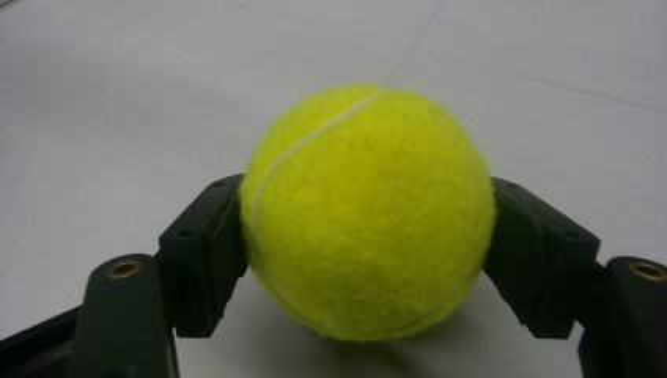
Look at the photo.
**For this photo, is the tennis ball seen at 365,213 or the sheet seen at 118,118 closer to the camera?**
the tennis ball

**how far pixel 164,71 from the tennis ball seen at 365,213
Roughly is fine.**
approximately 19 cm

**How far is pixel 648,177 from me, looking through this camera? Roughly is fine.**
approximately 14 cm

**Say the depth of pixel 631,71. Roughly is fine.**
approximately 17 cm

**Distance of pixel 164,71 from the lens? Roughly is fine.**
approximately 19 cm

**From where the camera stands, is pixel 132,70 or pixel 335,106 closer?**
pixel 335,106

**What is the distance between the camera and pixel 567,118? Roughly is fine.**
approximately 16 cm

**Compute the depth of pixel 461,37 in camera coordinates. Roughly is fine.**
approximately 19 cm

